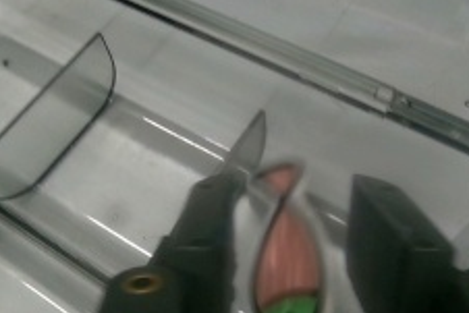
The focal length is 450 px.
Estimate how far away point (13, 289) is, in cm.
13.1
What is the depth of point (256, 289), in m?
0.09
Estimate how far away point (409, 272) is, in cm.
7.1
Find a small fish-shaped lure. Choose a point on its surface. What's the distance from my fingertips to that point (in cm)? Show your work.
Where the fingertips would meet: pixel (292, 225), depth: about 11.2 cm
Small fish-shaped lure: pixel (289, 262), depth: about 9.4 cm
Forward = object depth - fingertip depth = 9.4 - 11.2 = -1.8 cm
Right of the fingertips: about -0.2 cm
Down from the fingertips: about 0.7 cm
Straight-line distance = sqrt(forward^2 + right^2 + down^2) = sqrt((-1.8)^2 + (-0.2)^2 + 0.7^2) = 1.9 cm
